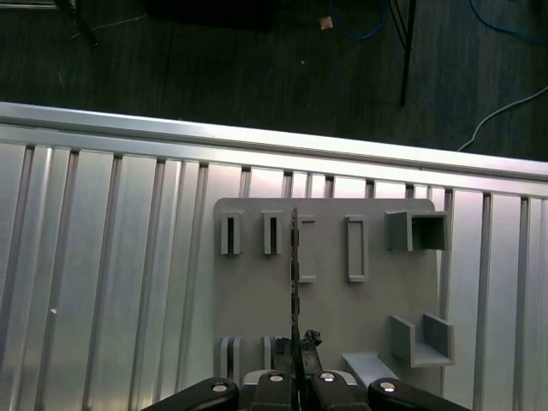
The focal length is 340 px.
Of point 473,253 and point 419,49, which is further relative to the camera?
point 419,49

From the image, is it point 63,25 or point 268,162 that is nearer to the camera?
point 268,162

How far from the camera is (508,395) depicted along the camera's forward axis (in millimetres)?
320

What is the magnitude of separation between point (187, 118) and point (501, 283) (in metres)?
1.04

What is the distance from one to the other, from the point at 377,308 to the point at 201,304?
0.16 m

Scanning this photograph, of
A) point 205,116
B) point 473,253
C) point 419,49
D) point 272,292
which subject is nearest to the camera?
point 272,292

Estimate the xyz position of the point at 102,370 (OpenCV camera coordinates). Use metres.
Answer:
(-0.151, 0.142, 0.297)

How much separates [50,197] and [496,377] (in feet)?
1.47

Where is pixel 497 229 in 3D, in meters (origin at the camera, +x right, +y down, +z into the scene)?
(0.221, 0.019, 0.330)

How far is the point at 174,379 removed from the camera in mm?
301

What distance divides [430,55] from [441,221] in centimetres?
119.4

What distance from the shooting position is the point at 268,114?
1165mm

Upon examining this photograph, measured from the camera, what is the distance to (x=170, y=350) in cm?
30.2

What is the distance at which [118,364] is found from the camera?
0.980 ft

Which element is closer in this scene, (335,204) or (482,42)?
(335,204)

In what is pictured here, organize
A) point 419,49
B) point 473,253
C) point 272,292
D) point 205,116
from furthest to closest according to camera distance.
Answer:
point 419,49
point 205,116
point 473,253
point 272,292

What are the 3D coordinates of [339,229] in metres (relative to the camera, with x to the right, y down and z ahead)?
(0.061, 0.018, 0.313)

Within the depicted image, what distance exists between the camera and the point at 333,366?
0.998 feet

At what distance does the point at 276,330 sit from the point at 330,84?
1063 mm

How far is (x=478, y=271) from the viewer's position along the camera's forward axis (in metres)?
0.33

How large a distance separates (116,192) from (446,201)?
1.036ft

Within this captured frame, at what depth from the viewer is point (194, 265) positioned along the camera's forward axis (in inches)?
12.19

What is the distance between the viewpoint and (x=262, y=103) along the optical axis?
1.17m
